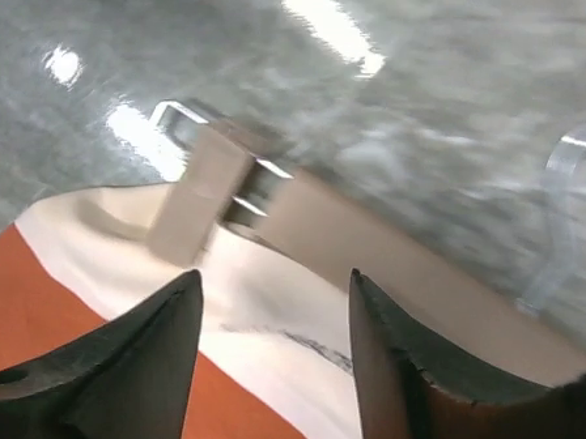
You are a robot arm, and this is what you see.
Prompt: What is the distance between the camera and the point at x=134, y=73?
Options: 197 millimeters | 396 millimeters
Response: 197 millimeters

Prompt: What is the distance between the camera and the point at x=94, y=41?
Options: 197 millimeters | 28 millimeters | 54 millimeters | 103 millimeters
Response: 197 millimeters

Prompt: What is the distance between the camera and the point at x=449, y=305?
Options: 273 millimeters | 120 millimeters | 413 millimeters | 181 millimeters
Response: 181 millimeters

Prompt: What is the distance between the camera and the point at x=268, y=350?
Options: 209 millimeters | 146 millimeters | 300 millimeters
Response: 209 millimeters

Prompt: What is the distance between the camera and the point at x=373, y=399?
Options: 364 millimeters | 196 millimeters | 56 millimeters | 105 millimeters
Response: 105 millimeters

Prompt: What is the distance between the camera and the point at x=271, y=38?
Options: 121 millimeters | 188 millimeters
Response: 188 millimeters

